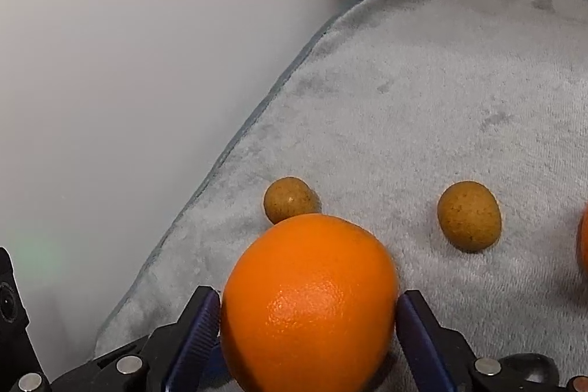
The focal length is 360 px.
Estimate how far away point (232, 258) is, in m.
0.201
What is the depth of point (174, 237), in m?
0.241
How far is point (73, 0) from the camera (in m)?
0.150
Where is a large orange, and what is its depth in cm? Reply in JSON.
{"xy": [309, 298], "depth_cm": 10.4}
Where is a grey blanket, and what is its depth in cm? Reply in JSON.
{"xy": [540, 94], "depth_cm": 13.5}
